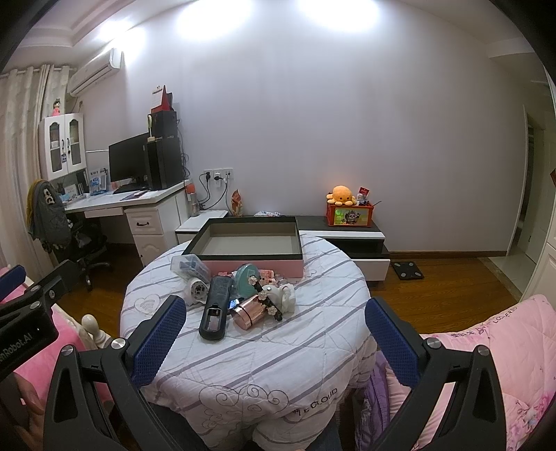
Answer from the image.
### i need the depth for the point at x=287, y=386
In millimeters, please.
244

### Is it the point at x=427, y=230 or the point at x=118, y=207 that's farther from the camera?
point at x=427, y=230

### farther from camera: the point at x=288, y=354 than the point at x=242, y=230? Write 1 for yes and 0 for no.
0

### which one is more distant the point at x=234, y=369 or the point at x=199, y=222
point at x=199, y=222

